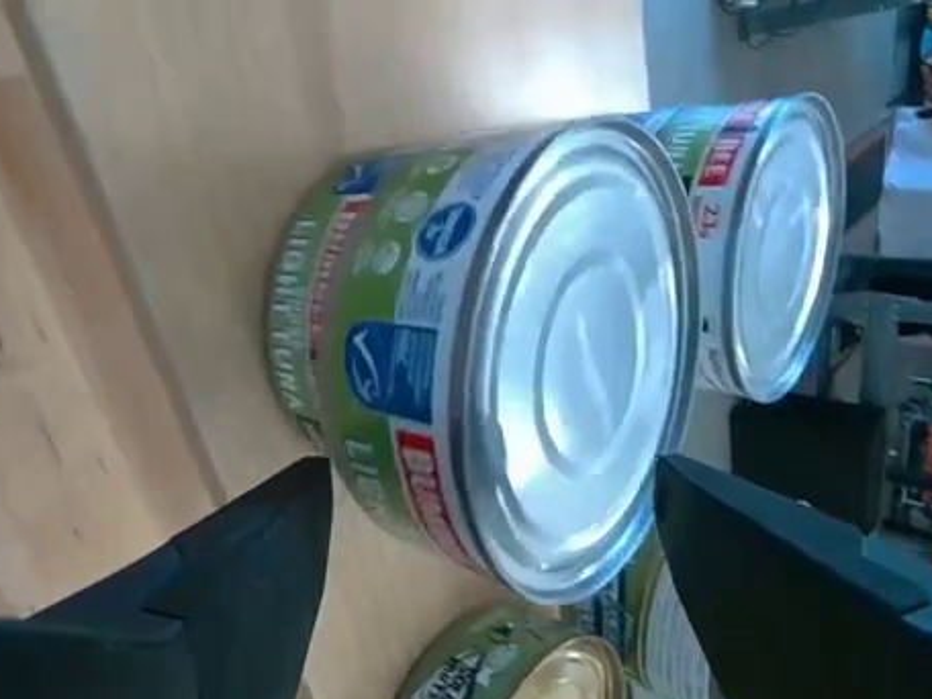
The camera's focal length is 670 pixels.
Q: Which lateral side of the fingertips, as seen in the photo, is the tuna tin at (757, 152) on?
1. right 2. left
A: 1. right
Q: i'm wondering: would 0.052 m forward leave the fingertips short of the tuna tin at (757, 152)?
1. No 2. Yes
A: 2. Yes
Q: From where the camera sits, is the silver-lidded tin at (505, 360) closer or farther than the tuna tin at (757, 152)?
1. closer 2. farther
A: 1. closer
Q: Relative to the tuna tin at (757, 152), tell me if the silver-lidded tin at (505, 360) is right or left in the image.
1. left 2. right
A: 1. left
